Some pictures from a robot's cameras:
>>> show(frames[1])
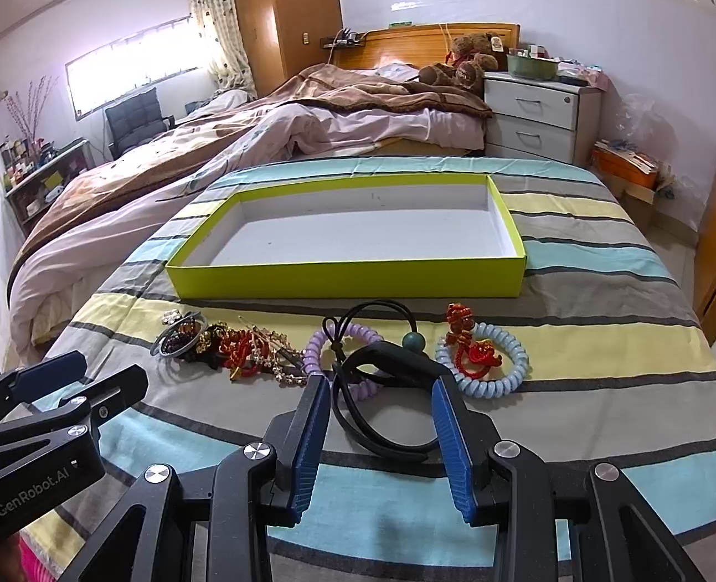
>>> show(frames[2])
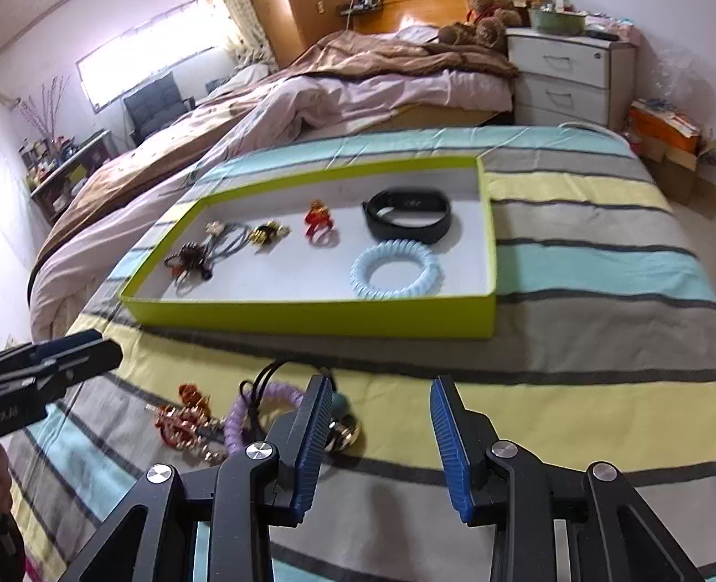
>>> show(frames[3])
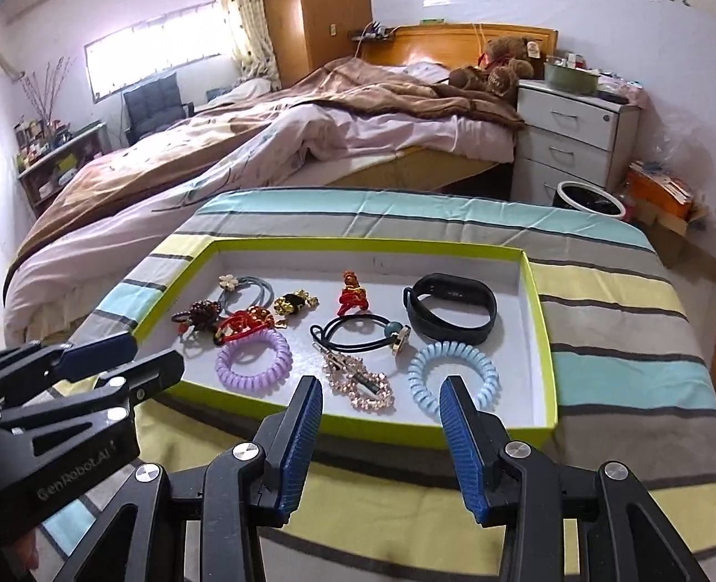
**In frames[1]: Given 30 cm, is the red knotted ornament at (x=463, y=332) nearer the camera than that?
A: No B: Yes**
B

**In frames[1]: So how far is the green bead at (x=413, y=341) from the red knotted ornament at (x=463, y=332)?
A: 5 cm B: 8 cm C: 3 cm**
C

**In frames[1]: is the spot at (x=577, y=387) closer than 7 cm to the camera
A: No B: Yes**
A

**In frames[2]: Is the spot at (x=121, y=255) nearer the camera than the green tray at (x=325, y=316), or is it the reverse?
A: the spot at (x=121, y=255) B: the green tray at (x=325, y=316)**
B

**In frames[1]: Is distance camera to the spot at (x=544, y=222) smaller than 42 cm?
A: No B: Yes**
B

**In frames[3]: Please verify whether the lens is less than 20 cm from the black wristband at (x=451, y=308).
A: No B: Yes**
A

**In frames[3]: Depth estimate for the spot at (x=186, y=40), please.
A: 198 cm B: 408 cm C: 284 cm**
A

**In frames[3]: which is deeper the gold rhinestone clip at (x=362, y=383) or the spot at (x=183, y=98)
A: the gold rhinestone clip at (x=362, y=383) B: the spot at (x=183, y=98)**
B

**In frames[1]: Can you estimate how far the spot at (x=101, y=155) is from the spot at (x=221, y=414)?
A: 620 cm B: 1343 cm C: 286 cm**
C

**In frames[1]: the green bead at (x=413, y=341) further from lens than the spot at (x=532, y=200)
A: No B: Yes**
A

